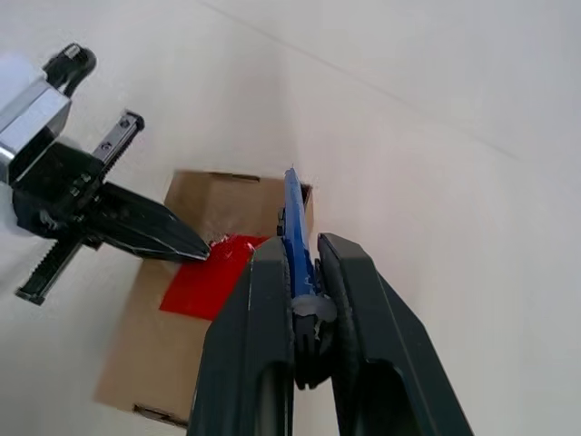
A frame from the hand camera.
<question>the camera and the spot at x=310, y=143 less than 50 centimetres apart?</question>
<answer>Yes</answer>
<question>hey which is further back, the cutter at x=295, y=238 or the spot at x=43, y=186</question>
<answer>The spot at x=43, y=186</answer>
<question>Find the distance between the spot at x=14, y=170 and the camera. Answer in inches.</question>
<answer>Around 6.4 inches</answer>
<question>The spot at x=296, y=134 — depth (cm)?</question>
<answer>Around 31.0 centimetres</answer>
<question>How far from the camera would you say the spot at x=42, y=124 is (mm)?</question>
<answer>Around 149 millimetres</answer>
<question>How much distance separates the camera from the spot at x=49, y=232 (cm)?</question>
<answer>Around 19.8 centimetres</answer>
